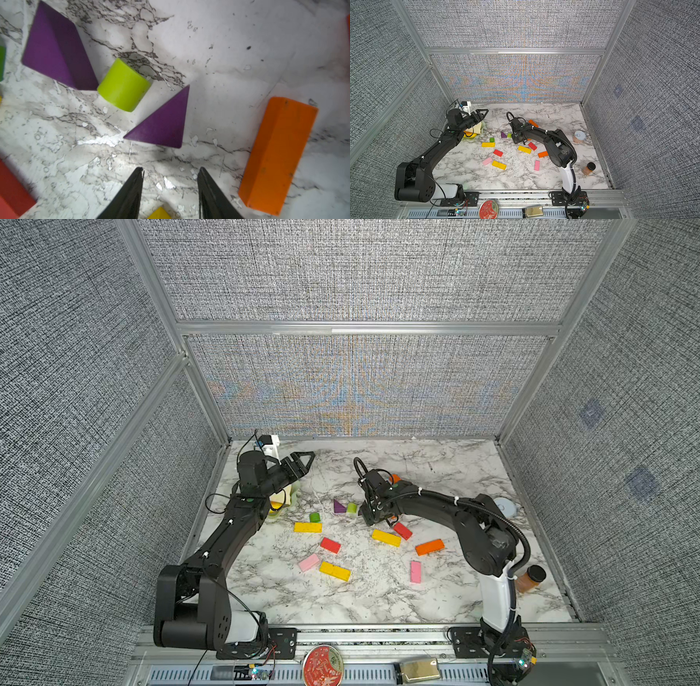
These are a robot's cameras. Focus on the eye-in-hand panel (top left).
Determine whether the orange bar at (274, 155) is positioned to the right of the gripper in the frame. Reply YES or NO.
YES

